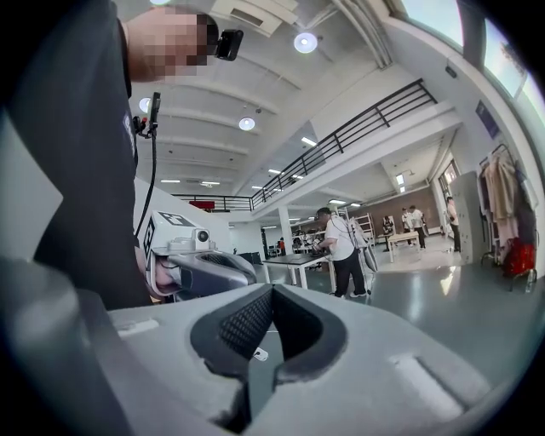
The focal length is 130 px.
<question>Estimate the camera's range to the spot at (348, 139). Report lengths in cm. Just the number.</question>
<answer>258.5</answer>
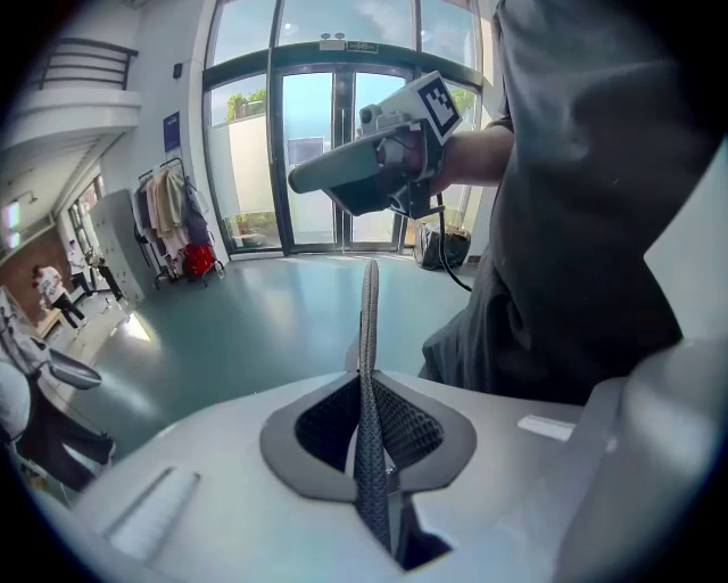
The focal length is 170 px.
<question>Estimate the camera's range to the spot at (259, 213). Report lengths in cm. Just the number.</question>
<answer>196.1</answer>
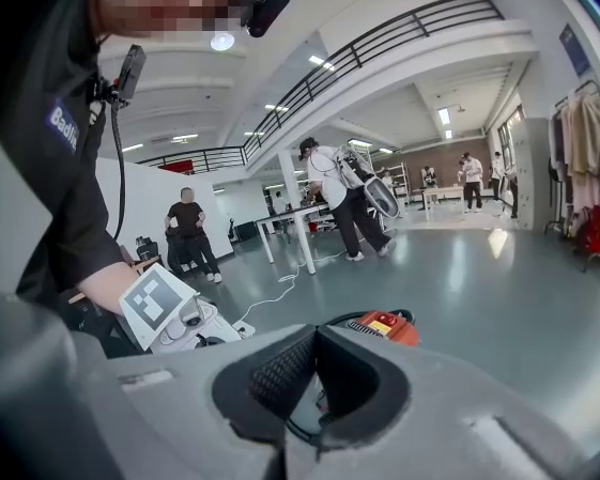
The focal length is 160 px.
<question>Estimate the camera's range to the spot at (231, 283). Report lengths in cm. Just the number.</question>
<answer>220.2</answer>
